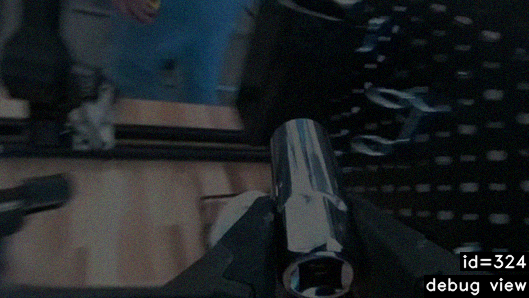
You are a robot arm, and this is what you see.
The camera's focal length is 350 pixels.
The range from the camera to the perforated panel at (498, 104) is 0.19 metres.
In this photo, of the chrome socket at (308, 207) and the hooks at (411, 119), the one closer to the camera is the chrome socket.
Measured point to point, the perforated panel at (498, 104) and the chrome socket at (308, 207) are 0.16 metres apart.
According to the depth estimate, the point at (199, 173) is 0.57 metres from the camera.
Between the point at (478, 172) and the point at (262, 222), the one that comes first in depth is the point at (262, 222).
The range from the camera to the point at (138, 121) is 0.62 metres.
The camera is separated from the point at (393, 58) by 0.27 metres.
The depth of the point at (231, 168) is 0.60 metres.
